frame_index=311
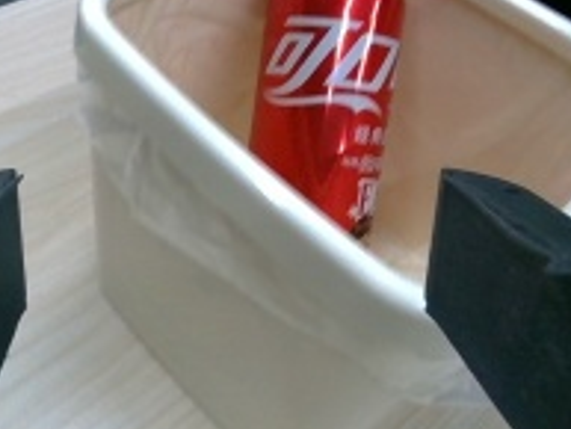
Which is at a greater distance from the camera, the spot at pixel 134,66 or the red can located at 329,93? the red can located at 329,93
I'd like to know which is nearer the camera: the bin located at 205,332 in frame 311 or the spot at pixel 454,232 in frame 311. the spot at pixel 454,232 in frame 311
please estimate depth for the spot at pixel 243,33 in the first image 27.7 centimeters
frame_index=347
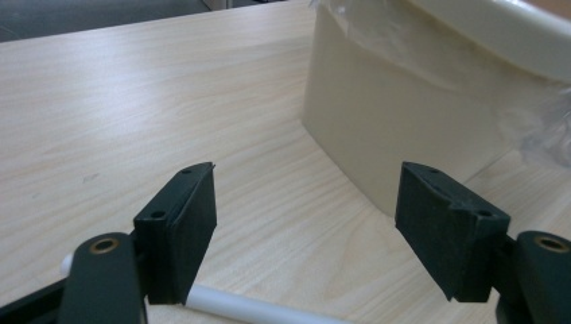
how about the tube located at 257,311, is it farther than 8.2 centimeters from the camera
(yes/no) yes
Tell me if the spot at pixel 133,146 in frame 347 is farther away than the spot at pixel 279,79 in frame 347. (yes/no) no
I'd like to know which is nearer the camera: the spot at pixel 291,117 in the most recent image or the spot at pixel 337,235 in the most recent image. the spot at pixel 337,235 in the most recent image
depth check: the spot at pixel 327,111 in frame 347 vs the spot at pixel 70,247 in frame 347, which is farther the spot at pixel 327,111 in frame 347
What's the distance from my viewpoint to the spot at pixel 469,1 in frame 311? 26.6 centimeters
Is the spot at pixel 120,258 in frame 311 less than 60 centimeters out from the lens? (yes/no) yes
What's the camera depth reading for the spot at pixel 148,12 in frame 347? 157.5 centimeters
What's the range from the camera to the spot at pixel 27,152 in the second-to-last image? 34.0 centimeters
